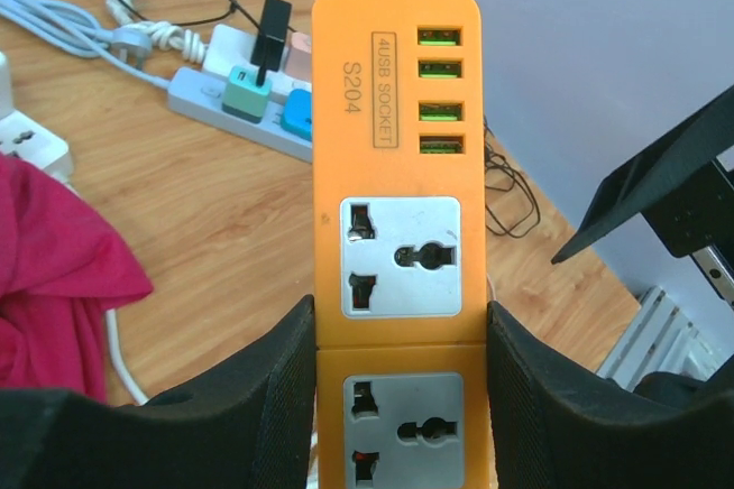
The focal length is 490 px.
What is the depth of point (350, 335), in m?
0.131
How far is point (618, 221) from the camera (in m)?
0.224
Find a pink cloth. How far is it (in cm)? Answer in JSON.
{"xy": [33, 266], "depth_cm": 31.9}
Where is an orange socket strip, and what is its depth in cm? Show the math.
Pixel: (396, 33)
Opposite edges: (314, 249), (483, 246)
Span in pixels = sqrt((483 - 314)^2 + (249 - 246)^2) = 169 px
Physical span ≈ 4.7 cm
Distance = focal length * physical span / span in pixels = 490 * 4.7 / 169 = 13.6 cm
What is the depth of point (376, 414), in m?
0.131
